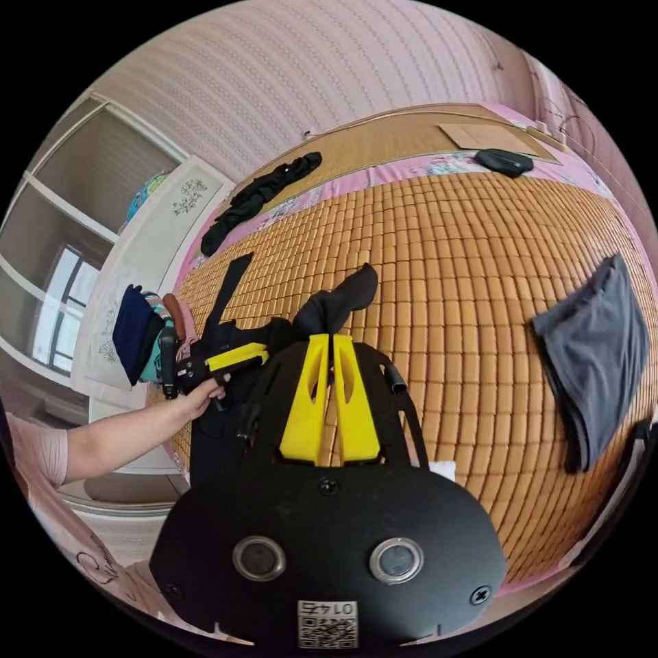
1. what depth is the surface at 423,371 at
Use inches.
Its depth is about 9.3 inches.
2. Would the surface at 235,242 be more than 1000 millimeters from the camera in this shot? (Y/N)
N
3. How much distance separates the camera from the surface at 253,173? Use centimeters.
105.2 centimeters from the camera.
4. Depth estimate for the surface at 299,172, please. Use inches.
It's roughly 24.2 inches from the lens.
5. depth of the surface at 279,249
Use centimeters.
Around 47.8 centimeters.
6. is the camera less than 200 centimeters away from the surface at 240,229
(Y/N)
Y
